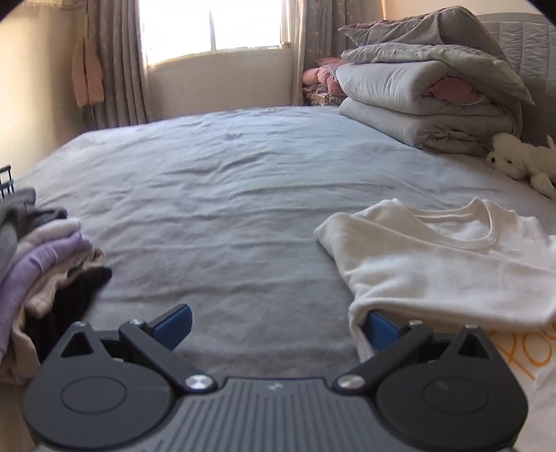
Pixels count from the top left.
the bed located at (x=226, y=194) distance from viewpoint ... 0.336m
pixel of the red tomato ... not in frame
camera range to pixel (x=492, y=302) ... 0.139m
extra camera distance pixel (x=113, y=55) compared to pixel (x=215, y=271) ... 1.285m
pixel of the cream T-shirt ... (x=434, y=264)
